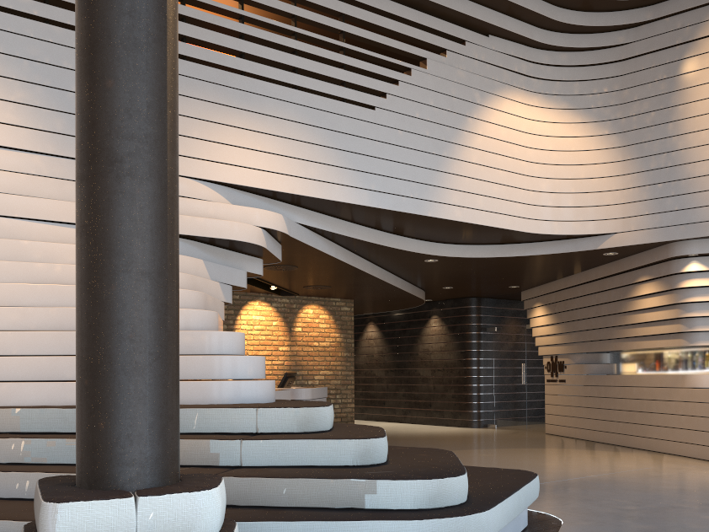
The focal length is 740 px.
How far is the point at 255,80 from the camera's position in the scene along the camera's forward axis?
731 centimetres

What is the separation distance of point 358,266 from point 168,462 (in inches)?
291

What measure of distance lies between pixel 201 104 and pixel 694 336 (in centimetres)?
671

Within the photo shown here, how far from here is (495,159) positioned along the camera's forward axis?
9.28 metres

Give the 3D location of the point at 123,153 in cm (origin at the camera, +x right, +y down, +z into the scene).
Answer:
(-82, -39, 269)

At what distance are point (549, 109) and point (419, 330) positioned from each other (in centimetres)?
749

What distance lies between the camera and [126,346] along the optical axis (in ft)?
8.49

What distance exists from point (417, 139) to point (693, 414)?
5.03 meters

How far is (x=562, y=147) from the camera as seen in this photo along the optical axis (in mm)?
9853

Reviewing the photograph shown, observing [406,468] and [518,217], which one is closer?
[406,468]

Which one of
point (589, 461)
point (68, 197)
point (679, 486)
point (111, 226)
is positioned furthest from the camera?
point (589, 461)

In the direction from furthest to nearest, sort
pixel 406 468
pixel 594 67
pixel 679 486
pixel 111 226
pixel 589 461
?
pixel 594 67 > pixel 589 461 > pixel 679 486 > pixel 406 468 > pixel 111 226

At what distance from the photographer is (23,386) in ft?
16.3

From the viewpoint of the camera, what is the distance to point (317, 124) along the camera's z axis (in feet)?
25.2

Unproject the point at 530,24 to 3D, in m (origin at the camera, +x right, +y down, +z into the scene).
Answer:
(2.16, -2.94, 9.65)

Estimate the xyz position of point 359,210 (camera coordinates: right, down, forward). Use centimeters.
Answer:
(5, -59, 819)

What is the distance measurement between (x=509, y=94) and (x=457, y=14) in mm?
1207

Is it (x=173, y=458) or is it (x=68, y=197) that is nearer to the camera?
(x=173, y=458)

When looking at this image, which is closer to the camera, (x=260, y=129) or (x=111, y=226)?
(x=111, y=226)

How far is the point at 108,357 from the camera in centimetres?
258

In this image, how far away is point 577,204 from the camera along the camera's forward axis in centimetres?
975

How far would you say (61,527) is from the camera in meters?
2.25

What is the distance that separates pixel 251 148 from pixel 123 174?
15.0 ft
